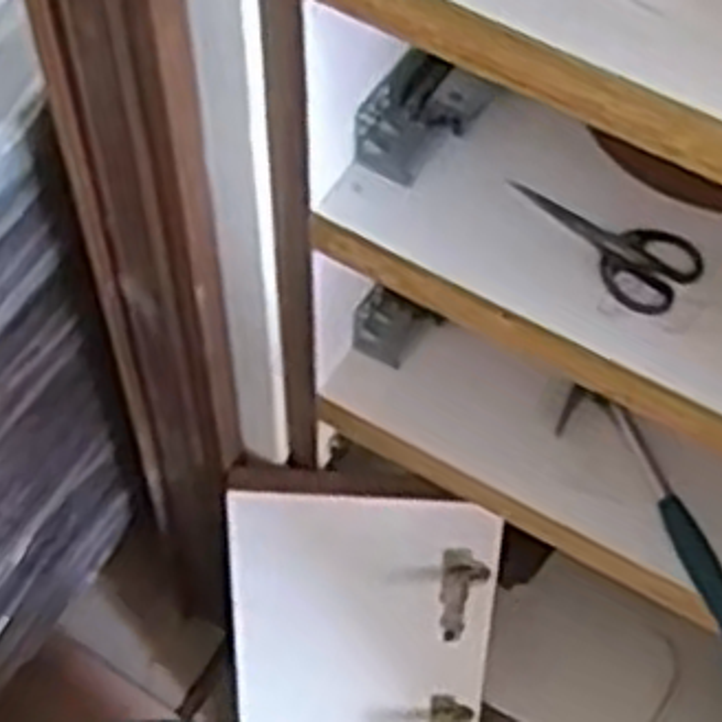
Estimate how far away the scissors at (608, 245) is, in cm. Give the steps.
Opposite edges: (510, 185), (696, 248)
True span across the view: about 12.5 cm
Span in the image = sqrt((696 - 510)^2 + (248 - 185)^2) = 196 px
Focal length: about 1370 px
Depth = focal length * true span / span in the image = 1370 * 12.5 / 196 = 87.4 cm
